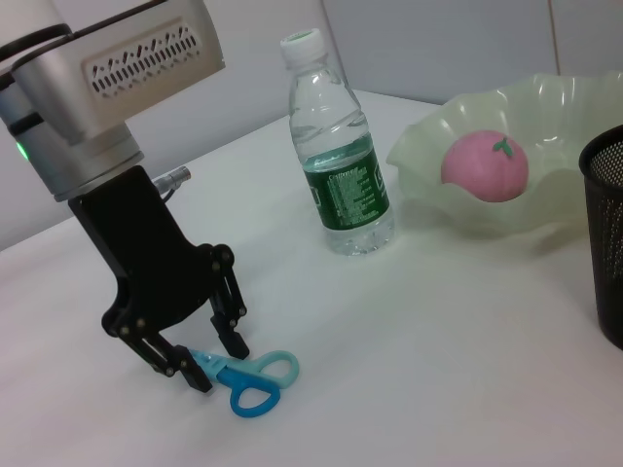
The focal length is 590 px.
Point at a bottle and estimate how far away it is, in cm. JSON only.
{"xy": [329, 130], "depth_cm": 43.6}
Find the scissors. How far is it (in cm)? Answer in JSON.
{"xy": [240, 375], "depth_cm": 39.3}
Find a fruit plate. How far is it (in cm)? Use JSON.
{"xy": [552, 114], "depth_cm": 53.4}
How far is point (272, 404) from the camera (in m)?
0.368
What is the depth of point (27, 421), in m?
0.434
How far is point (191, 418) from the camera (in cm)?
38.2
